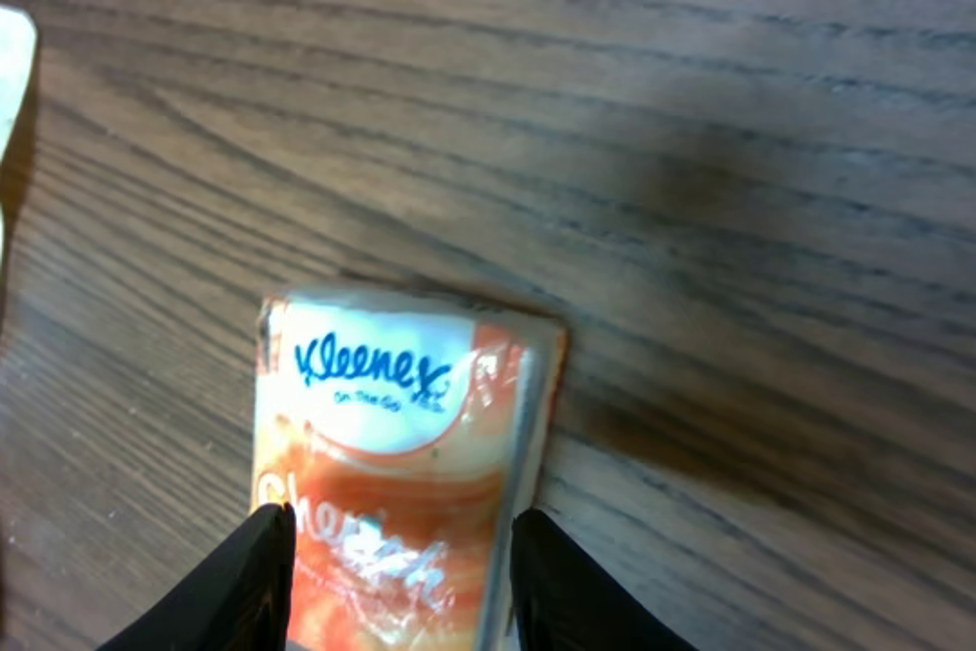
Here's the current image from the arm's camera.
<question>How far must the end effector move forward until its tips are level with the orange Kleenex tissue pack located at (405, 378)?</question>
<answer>0.4 in</answer>
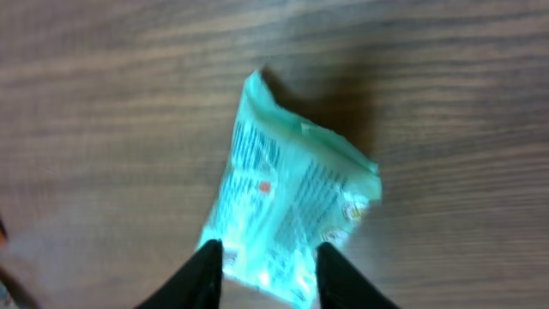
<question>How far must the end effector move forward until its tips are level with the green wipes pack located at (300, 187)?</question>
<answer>1.3 in</answer>
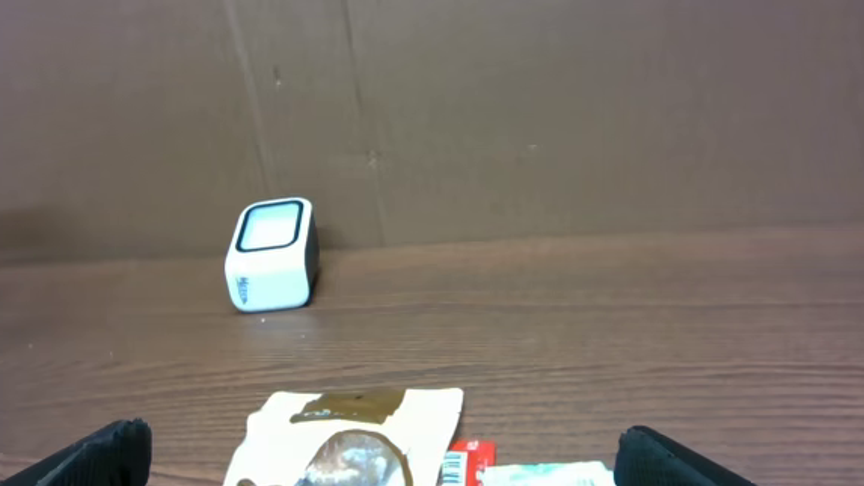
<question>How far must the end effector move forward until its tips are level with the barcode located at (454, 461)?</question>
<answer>6.2 in</answer>
